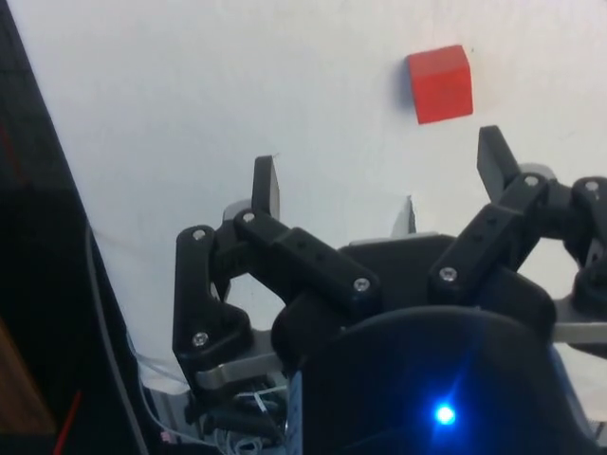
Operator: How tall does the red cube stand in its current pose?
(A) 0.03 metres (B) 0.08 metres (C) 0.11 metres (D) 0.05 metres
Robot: D
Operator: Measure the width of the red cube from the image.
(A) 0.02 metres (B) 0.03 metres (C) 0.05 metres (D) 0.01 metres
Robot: C
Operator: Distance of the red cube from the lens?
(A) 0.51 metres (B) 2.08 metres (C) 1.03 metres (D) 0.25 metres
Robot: A
